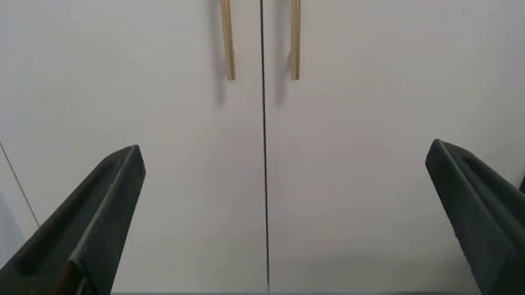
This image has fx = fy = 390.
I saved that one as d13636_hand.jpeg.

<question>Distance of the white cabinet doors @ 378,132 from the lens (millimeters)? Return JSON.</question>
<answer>{"answer_mm": 556}</answer>
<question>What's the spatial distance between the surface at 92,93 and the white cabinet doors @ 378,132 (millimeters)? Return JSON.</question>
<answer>{"answer_mm": 401}</answer>
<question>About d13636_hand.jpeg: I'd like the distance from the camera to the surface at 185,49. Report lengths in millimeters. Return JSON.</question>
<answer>{"answer_mm": 486}</answer>
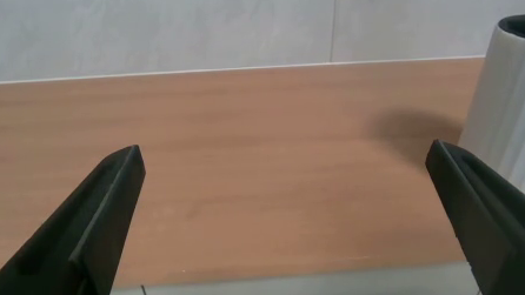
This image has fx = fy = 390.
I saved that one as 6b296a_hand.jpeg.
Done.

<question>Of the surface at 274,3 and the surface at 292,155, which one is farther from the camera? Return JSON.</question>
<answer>{"answer": "surface at 274,3"}</answer>
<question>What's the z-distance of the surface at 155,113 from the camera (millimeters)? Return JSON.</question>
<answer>{"answer_mm": 694}</answer>
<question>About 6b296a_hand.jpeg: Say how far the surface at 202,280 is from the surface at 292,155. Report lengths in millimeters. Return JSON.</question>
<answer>{"answer_mm": 244}</answer>
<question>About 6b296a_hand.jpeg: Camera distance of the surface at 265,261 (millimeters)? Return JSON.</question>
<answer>{"answer_mm": 387}</answer>
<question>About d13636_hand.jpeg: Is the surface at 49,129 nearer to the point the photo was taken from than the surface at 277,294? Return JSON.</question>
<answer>{"answer": true}</answer>
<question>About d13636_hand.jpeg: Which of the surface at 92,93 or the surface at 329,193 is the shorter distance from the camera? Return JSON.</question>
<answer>{"answer": "surface at 92,93"}</answer>
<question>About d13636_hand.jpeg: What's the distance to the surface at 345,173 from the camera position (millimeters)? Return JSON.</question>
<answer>{"answer_mm": 596}</answer>
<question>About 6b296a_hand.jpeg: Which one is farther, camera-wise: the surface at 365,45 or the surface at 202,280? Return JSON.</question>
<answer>{"answer": "surface at 365,45"}</answer>
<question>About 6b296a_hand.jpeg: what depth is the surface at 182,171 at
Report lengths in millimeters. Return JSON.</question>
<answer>{"answer_mm": 532}</answer>
